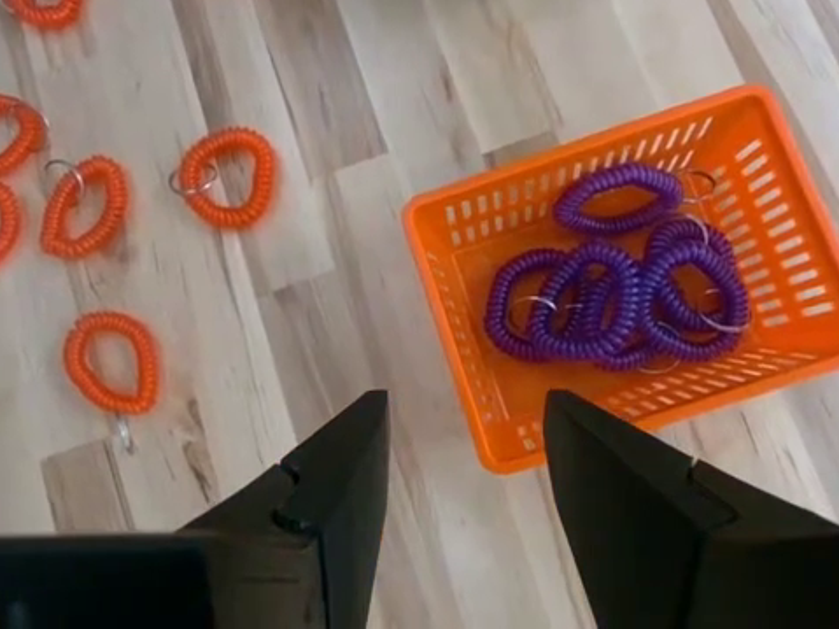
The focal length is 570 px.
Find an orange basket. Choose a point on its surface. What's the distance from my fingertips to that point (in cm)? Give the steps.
Where the fingertips would meet: at (476, 411), depth: about 10.9 cm
Orange basket: at (454, 226), depth: about 25.6 cm
Ahead = object depth - fingertip depth = 25.6 - 10.9 = 14.7 cm
Right of the fingertips: about 0.4 cm
Down from the fingertips: about -5.8 cm
Total distance = sqrt(ahead^2 + right^2 + down^2) = sqrt(14.7^2 + 0.4^2 + (-5.8)^2) = 15.8 cm
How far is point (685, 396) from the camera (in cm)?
21.8
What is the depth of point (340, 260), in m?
0.289
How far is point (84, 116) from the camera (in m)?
0.314
